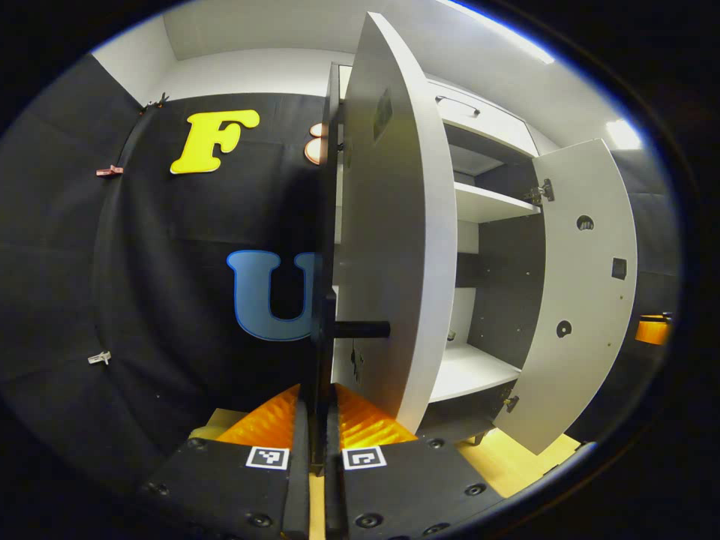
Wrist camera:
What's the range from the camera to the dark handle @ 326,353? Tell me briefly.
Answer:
Roughly 10.7 centimeters.
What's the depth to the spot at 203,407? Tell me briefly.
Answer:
63.3 centimeters, roughly.
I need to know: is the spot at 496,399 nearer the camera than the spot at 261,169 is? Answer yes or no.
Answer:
yes
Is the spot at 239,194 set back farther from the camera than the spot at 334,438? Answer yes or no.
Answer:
yes
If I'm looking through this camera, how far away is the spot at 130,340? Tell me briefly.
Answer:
Roughly 50.1 centimeters from the viewpoint.
